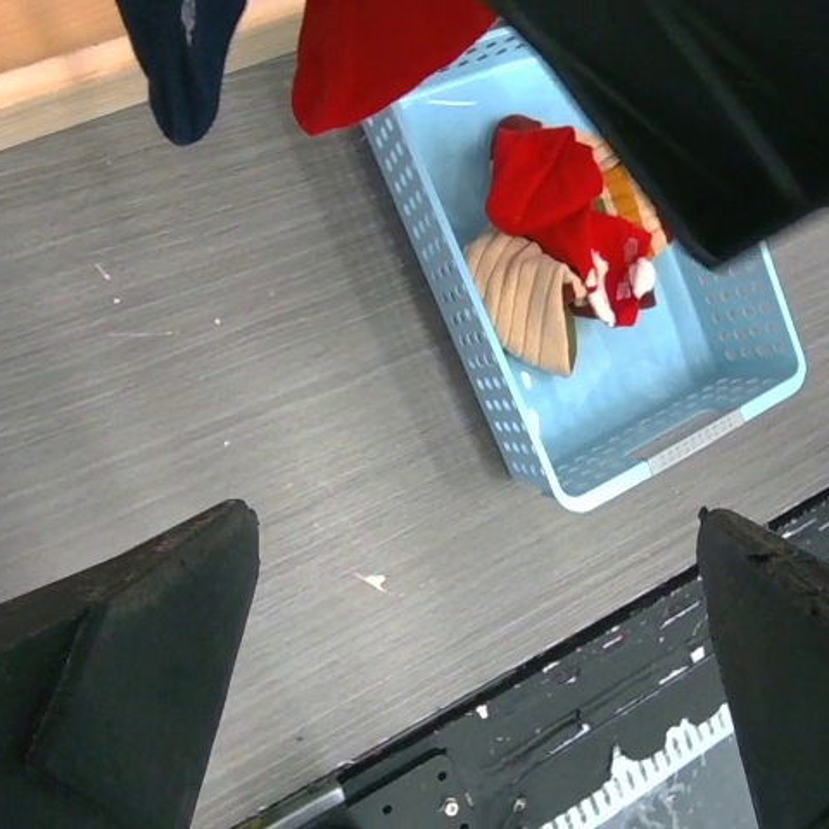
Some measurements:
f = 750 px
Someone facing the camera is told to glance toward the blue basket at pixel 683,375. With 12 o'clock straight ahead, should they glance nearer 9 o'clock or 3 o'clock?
9 o'clock
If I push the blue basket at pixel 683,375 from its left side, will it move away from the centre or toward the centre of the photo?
away from the centre
